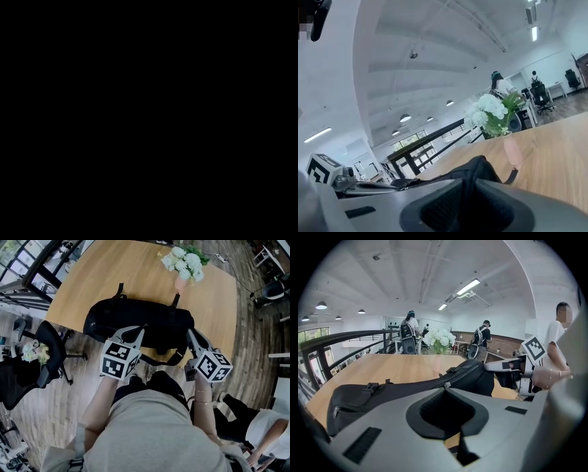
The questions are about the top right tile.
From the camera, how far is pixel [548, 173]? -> Roughly 159 mm.
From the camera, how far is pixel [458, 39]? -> Roughly 3212 mm.
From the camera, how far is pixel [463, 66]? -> Roughly 5113 mm.
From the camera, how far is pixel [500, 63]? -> Roughly 4689 mm.
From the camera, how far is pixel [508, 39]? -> Roughly 3420 mm.
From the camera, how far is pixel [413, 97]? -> Roughly 5574 mm.
